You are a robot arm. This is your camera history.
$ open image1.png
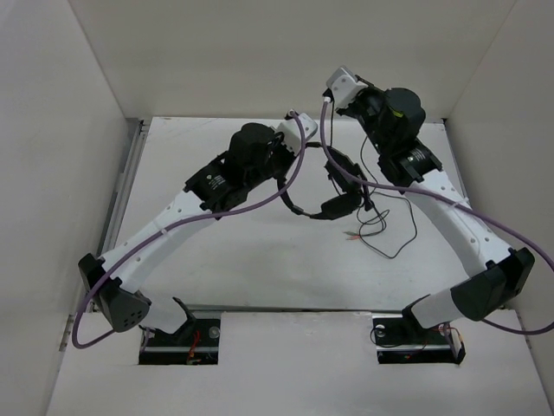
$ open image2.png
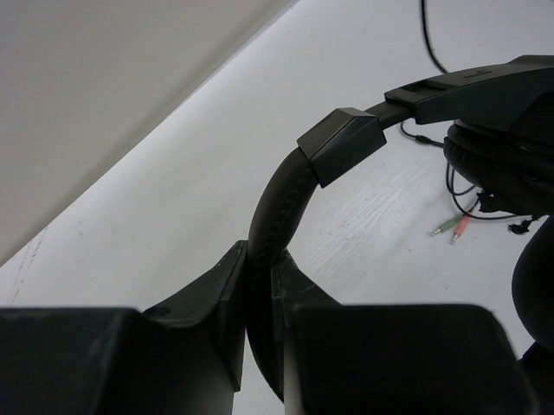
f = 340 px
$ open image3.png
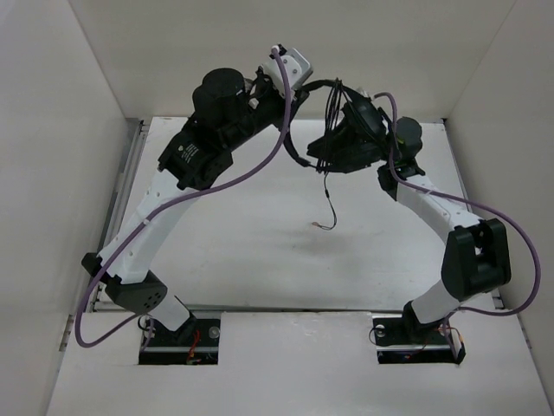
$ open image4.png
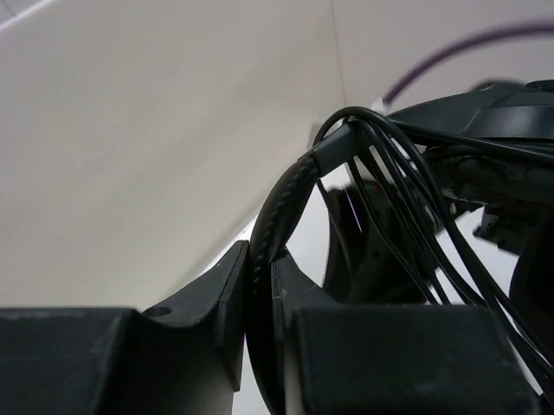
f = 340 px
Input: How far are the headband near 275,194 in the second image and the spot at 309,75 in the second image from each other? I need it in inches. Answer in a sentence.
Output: The segment joining the headband near 275,194 in the second image and the spot at 309,75 in the second image has a length of 20.6 in.
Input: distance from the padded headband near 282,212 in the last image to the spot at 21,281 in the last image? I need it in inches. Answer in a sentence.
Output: Taking depth into account, the padded headband near 282,212 in the last image and the spot at 21,281 in the last image are 22.2 in apart.
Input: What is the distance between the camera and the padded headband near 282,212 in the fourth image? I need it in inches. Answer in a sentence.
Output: The camera is separated from the padded headband near 282,212 in the fourth image by 4.6 in.
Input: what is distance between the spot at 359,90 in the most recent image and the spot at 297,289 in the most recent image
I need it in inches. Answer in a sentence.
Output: From the spot at 359,90 in the most recent image to the spot at 297,289 in the most recent image it is 34.2 in.
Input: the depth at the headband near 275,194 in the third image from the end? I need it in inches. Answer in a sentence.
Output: The headband near 275,194 in the third image from the end appears at a camera distance of 4.2 in.
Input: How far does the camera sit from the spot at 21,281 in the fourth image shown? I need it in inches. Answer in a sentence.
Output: The spot at 21,281 in the fourth image shown has a depth from the camera of 20.0 in.
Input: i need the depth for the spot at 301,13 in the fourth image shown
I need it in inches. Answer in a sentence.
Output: The distance between the lens and the spot at 301,13 in the fourth image shown is 26.9 in.
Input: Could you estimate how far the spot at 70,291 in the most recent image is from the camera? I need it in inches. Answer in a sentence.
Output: The depth at the spot at 70,291 in the most recent image is 22.5 in.
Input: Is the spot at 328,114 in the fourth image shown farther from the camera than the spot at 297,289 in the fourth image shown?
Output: Yes.
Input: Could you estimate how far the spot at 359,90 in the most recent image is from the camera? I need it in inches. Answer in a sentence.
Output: As far as I can tell, the spot at 359,90 in the most recent image is 34.1 in from the camera.
